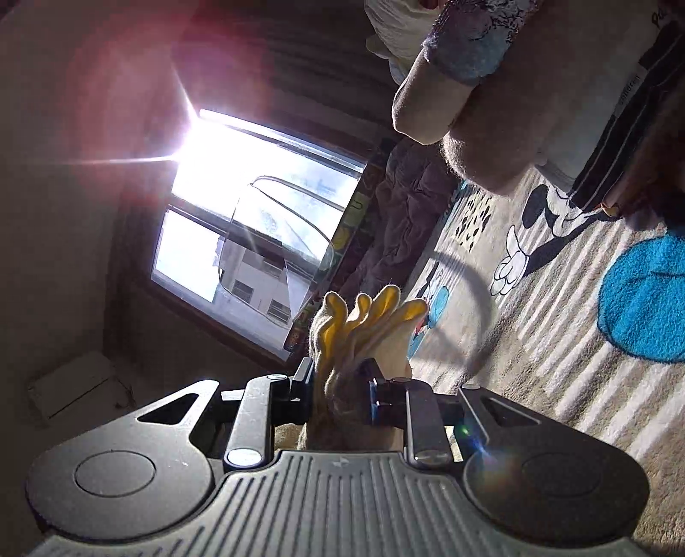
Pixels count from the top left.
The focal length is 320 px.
nearer the camera? the spot at pixel (174, 52) or the spot at pixel (576, 323)
A. the spot at pixel (576, 323)
B. the spot at pixel (174, 52)
Answer: A.
From where the camera stands, is the spot at pixel (387, 181) or the spot at pixel (210, 272) closer?
A. the spot at pixel (387, 181)
B. the spot at pixel (210, 272)
Answer: A.
So how far away from us is the spot at pixel (384, 151) in this picture?
A. 1.51 m
B. 5.28 m
C. 0.81 m
D. 2.82 m
Answer: A.
